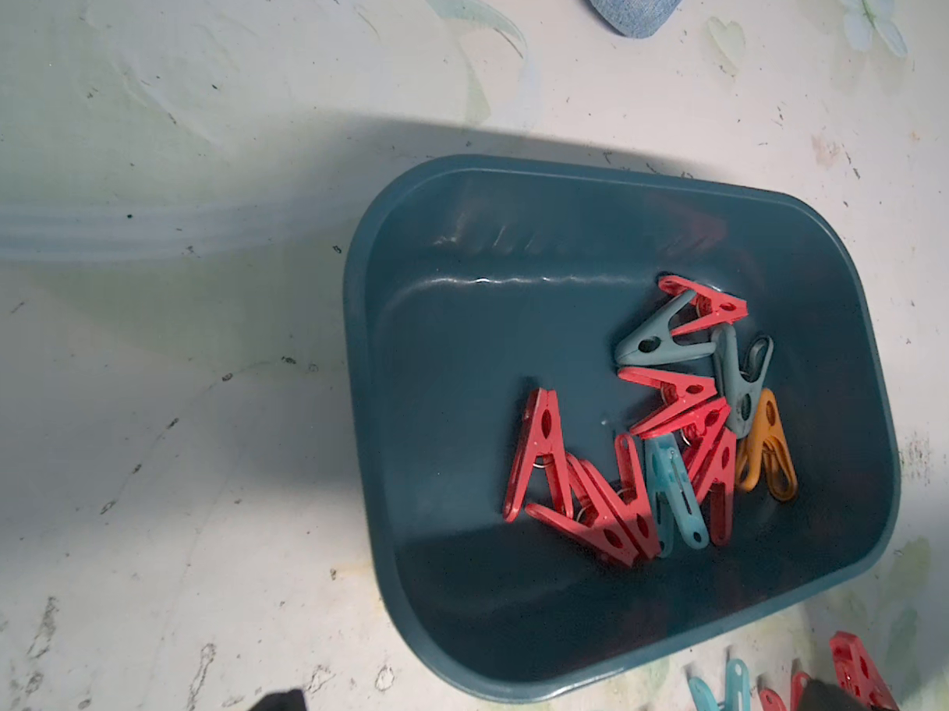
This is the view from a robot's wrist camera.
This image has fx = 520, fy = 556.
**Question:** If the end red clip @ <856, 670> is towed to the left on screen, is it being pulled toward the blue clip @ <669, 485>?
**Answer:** Yes

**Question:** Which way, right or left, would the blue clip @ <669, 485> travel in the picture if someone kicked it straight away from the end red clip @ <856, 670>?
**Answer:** Left

